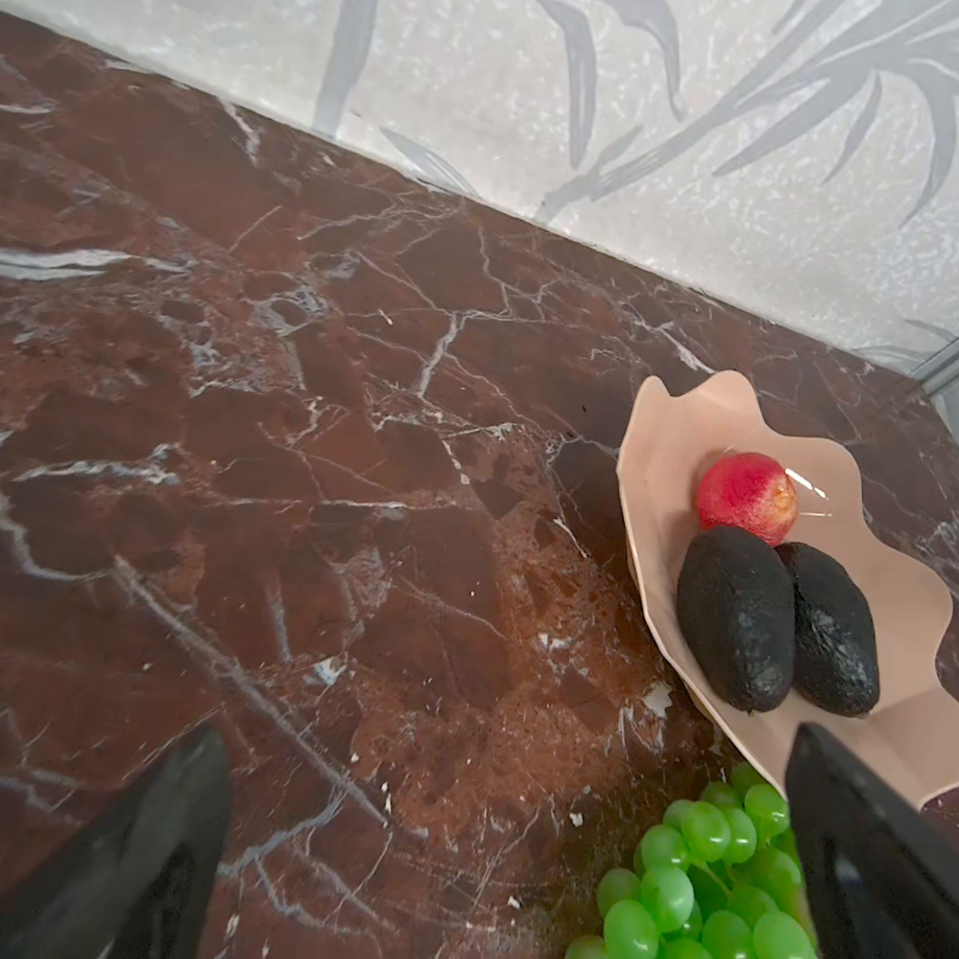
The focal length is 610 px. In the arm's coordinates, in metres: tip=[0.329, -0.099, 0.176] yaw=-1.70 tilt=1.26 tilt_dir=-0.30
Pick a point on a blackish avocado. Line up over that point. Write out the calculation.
Blackish avocado: pixel (737, 590)
Going straight down, the gripper lands at: (269, 905)
Error right in the image ≈ 0.193 m
Error up in the image ≈ 0.124 m
Image right, in the arm's axes = (cos(yaw), sin(yaw)) = (cos(-1.70), sin(-1.70)) = (-0.129, -0.992)
Image up, in the arm's axes = (-sin(yaw), cos(yaw)) = (0.992, -0.129)
Move = error right · image right + error up · image up = 0.193 · (-0.129, -0.992) + 0.124 · (0.992, -0.129) = (0.098, -0.207) m
Goal = tip + move = (0.329, -0.099) + (0.098, -0.207) = (0.427, -0.306) m
Length of the move = √(0.098² + (-0.207)²) = 0.229 m
Lined up before moving (within 0.02 m)? 0.229 ≥ 0.02, so no
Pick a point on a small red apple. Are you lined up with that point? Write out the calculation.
Small red apple: pixel (748, 499)
Going straight down, the gripper lands at: (269, 905)
Error right in the image ≈ 0.219 m
Error up in the image ≈ 0.184 m
Image right, in the arm's axes = (cos(yaw), sin(yaw)) = (cos(-1.70), sin(-1.70)) = (-0.129, -0.992)
Image up, in the arm's axes = (-sin(yaw), cos(yaw)) = (0.992, -0.129)
Move = error right · image right + error up · image up = 0.219 · (-0.129, -0.992) + 0.184 · (0.992, -0.129) = (0.154, -0.241) m
Goal = tip + move = (0.329, -0.099) + (0.154, -0.241) = (0.483, -0.340) m
Length of the move = √(0.154² + (-0.241)²) = 0.286 m
Lined up (within 0.02 m)? 0.286 ≥ 0.02, so no
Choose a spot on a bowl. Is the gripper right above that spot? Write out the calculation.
Bowl: pixel (924, 741)
Going straight down, the gripper lands at: (269, 905)
Error right in the image ≈ 0.316 m
Error up in the image ≈ 0.073 m
Image right, in the arm's axes = (cos(yaw), sin(yaw)) = (cos(-1.70), sin(-1.70)) = (-0.129, -0.992)
Image up, in the arm's axes = (-sin(yaw), cos(yaw)) = (0.992, -0.129)
Move = error right · image right + error up · image up = 0.316 · (-0.129, -0.992) + 0.073 · (0.992, -0.129) = (0.032, -0.323) m
Goal = tip + move = (0.329, -0.099) + (0.032, -0.323) = (0.361, -0.422) m
Length of the move = √(0.032² + (-0.323)²) = 0.325 m
Lined up (within 0.02 m)? 0.325 ≥ 0.02, so no
